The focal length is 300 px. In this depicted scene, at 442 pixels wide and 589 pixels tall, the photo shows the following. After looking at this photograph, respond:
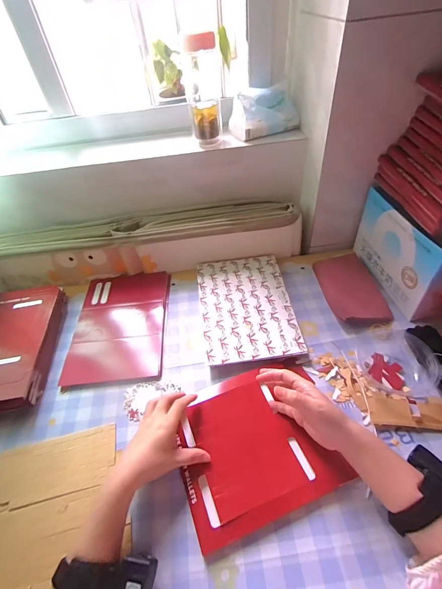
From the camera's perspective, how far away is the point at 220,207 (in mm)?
695

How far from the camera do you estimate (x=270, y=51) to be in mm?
627

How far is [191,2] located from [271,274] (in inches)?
29.44

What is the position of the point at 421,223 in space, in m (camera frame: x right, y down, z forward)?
(0.319, -0.113, 0.484)

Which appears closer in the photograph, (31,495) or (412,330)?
(31,495)

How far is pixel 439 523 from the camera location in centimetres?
31.6

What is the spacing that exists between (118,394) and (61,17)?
0.795 metres

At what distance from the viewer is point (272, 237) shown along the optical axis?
2.236ft

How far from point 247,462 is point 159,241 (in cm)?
43.8

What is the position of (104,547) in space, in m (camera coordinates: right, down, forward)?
(-0.124, 0.270, 0.324)

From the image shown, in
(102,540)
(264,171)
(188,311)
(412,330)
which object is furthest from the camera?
(264,171)

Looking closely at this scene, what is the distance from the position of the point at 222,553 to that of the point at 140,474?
0.437 feet

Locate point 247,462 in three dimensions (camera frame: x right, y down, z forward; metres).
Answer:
(0.036, 0.231, 0.418)

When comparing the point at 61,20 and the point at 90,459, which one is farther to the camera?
the point at 61,20

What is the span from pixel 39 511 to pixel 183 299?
0.404 metres

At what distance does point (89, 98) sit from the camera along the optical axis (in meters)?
0.754

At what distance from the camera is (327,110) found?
1.694 ft

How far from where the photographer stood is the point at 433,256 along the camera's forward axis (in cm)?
47.6

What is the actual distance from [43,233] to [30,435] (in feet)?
1.311

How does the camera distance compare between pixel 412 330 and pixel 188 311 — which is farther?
pixel 188 311

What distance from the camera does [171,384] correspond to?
1.691 feet

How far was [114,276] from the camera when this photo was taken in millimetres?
711

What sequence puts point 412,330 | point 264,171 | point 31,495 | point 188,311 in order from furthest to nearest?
point 264,171 > point 188,311 > point 412,330 > point 31,495
